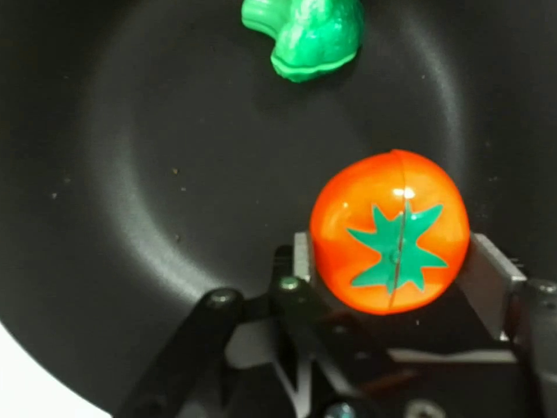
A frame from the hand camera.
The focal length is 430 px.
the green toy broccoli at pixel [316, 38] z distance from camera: 7.9 inches
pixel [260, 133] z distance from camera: 9.9 inches
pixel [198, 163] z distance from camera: 10.3 inches
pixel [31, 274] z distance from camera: 8.4 inches
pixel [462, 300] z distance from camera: 7.7 inches
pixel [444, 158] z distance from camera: 8.9 inches
